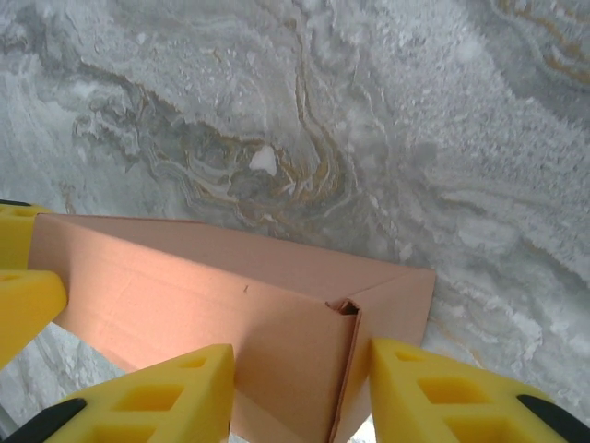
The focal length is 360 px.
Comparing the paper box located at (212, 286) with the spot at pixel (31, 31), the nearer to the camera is the paper box located at (212, 286).
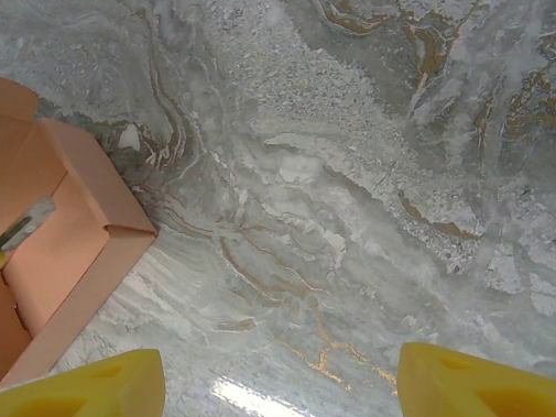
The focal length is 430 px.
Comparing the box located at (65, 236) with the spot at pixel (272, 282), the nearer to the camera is the spot at pixel (272, 282).
